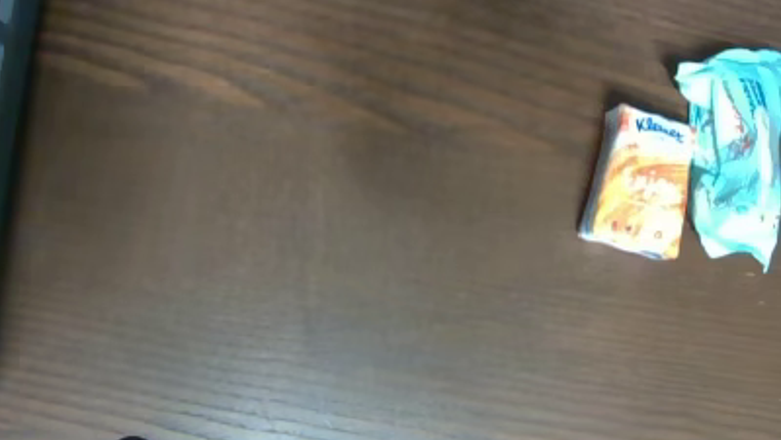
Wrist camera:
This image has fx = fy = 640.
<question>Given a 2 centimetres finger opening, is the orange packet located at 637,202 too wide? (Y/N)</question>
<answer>Y</answer>
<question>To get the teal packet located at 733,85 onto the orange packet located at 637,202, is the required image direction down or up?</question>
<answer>down</answer>
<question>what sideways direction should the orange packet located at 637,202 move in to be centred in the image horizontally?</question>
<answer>left</answer>
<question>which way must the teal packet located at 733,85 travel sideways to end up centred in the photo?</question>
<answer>left</answer>
